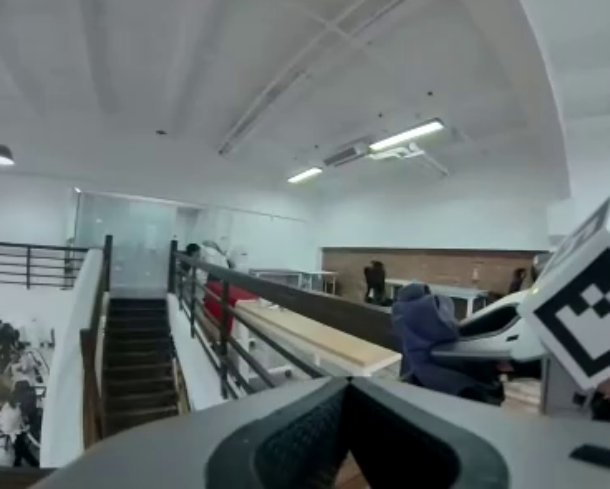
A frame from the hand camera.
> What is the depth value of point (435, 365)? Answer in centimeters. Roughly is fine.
22 cm
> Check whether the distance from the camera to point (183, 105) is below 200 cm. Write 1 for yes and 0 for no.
0
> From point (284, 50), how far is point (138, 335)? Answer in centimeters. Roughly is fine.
540 cm
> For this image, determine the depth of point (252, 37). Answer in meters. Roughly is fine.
2.61 m
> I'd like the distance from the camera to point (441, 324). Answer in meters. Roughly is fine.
0.22 m
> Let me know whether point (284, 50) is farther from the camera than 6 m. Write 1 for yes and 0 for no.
0
